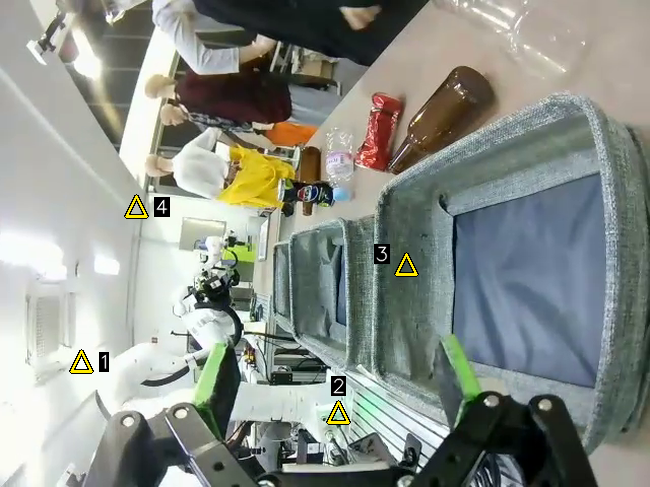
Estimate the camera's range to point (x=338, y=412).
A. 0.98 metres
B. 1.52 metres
A

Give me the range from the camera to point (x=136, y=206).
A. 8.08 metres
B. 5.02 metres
B

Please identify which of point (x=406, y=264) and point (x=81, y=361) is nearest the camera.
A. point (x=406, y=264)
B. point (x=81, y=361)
A

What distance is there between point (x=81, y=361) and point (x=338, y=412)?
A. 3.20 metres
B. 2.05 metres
A

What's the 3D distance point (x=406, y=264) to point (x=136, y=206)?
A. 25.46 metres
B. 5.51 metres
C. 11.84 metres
B

